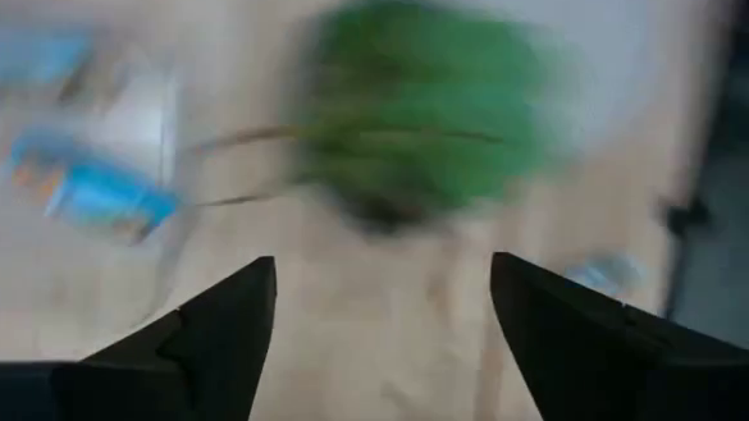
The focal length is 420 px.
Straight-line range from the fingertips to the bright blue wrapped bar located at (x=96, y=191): 0.28 m.
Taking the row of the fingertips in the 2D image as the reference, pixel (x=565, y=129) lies above it.
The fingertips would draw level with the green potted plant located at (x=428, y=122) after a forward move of 0.24 m.
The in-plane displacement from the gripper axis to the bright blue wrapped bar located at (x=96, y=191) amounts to 0.20 m left and 0.05 m down.
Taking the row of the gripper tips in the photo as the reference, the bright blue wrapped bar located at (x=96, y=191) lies above it.
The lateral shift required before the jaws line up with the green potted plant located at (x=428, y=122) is 0.06 m right.
